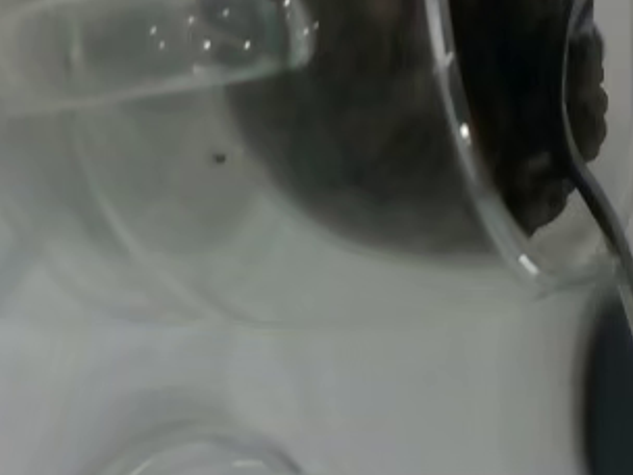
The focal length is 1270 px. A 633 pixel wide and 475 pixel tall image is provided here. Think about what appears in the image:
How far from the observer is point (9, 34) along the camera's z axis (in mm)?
211

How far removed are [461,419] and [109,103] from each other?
15.3 cm

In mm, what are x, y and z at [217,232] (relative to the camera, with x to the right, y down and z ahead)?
(-20, -1, 256)

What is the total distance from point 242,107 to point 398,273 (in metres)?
0.13

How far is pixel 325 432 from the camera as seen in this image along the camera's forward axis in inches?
11.24

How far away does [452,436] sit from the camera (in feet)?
1.10

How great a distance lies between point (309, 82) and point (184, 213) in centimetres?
7.2

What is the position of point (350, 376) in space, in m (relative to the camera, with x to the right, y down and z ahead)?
(0.008, 0.032, 0.296)

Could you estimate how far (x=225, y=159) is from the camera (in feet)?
0.85

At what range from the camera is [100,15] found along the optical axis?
0.724 feet

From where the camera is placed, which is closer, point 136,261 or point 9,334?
point 9,334

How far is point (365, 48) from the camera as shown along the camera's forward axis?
173 millimetres

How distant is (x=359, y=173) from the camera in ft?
0.60

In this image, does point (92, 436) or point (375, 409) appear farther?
point (375, 409)

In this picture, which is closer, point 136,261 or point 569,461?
point 136,261

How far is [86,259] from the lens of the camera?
22.3 cm

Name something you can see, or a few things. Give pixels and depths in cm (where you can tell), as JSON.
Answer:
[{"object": "beans", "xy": [511, 17], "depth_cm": 20.2}, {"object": "coffee cup", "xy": [286, 34], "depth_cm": 18.1}, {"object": "spoon", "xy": [619, 255]}]

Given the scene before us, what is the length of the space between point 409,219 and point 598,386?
0.24 m
